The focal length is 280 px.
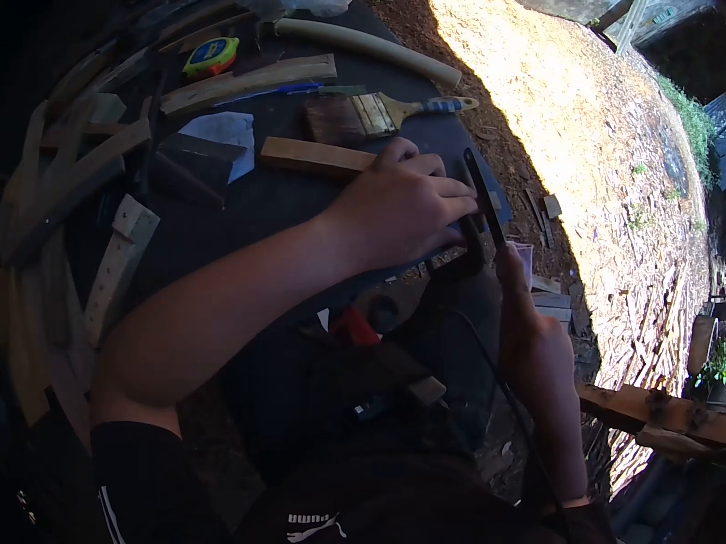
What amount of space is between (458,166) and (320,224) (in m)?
0.188

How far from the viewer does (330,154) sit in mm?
244

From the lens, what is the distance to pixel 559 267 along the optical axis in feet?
3.685

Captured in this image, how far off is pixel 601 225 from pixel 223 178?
1871 millimetres

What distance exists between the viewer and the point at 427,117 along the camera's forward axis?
0.287m

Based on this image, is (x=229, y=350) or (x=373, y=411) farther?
(x=373, y=411)

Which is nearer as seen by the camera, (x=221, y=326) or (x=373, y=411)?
(x=221, y=326)

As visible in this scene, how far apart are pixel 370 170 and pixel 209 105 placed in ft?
0.696

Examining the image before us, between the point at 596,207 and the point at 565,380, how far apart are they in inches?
64.51

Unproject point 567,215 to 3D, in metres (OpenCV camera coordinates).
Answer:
(1.045, -0.302, 1.139)

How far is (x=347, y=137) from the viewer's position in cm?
25.7

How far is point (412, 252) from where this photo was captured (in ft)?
0.738

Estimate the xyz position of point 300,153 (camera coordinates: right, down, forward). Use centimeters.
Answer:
(-5.9, -11.0, 24.1)

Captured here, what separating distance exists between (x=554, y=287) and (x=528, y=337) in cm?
57.5

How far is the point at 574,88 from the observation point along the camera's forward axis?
1.197 metres

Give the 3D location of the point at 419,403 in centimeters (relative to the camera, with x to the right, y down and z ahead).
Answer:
(7.7, 18.6, 35.6)

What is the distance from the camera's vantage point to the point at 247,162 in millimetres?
246

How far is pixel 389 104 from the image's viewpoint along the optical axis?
10.52 inches

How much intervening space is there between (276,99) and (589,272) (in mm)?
1664

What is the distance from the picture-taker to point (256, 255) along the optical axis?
202 mm
